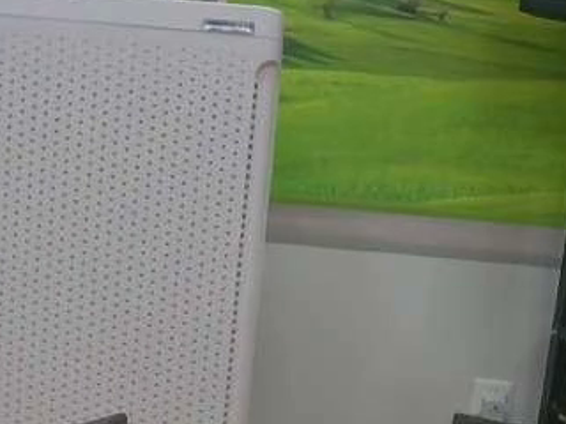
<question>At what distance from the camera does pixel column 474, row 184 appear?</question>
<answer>1480 mm</answer>
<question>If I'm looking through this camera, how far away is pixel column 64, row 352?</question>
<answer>988 mm</answer>
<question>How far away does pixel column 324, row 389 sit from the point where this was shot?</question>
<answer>1512 mm</answer>
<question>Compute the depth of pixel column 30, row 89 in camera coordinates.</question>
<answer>966 mm</answer>
